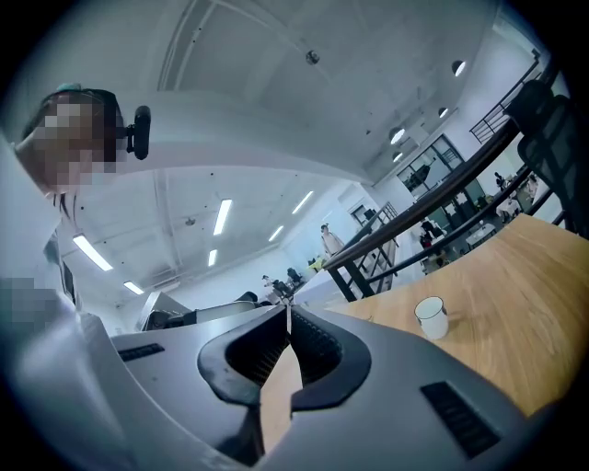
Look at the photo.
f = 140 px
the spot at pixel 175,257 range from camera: 3.7 m
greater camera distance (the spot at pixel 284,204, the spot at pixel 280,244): The spot at pixel 280,244
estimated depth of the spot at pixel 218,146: 0.9 m
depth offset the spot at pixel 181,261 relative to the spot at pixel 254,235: -1.8 m
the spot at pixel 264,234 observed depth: 6.1 m
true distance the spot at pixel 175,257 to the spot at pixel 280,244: 4.3 m
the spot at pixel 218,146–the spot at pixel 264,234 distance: 5.3 m
